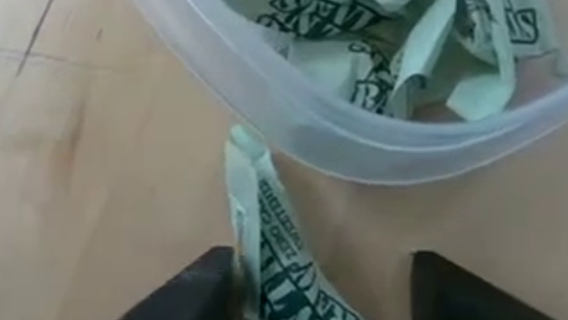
Q: Distance from pixel (159, 225) to pixel (417, 243), in mm? Digits only.
A: 53
Q: Is pixel (29, 83) more distant from the camera than 70 mm?
A: Yes.
Q: Let me know the depth of pixel (60, 11). [mm] Digits only.
A: 132
Q: how far away is pixel (417, 243) from the camera in this shot
[mm] Digits only.
A: 115
